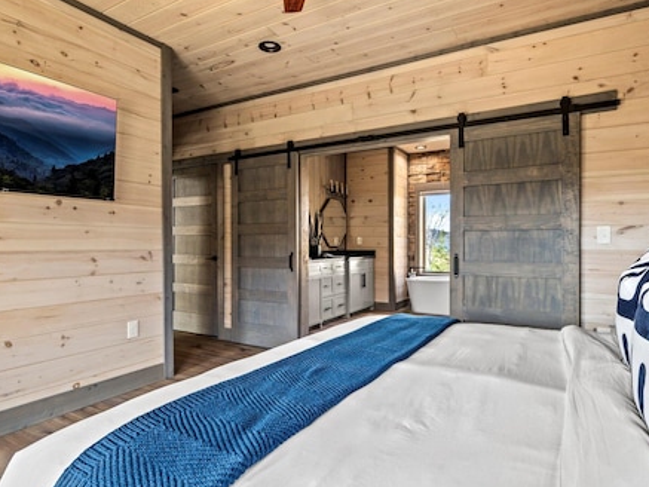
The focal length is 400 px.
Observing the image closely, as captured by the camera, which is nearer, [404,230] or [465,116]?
[465,116]

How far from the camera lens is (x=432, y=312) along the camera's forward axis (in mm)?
5701

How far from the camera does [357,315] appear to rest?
5711 millimetres

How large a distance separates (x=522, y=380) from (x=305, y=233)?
303 cm

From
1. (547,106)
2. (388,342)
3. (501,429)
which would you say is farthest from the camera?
(547,106)

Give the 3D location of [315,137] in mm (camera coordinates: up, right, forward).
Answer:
(1032, -78, 3895)

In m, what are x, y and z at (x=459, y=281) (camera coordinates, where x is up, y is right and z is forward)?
(-0.31, 1.10, 3.18)

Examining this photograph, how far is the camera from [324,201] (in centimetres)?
608

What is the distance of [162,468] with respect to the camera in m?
0.80

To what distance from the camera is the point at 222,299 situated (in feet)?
14.9

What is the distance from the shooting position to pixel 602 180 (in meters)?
2.69

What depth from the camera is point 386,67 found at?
11.6 ft

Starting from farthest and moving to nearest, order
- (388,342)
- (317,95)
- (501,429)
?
(317,95), (388,342), (501,429)

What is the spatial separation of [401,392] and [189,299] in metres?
4.18

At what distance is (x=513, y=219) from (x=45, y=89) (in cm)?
327

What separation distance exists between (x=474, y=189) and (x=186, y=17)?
248 cm

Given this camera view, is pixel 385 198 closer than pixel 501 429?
No

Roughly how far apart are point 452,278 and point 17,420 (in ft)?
10.1

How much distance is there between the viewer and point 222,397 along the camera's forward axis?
1141mm

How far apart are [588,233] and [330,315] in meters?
3.12

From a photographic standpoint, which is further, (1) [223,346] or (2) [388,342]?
(1) [223,346]

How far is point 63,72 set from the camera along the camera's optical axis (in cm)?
270

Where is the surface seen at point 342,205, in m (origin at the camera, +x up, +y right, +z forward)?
(0.61, 0.30, 6.43)
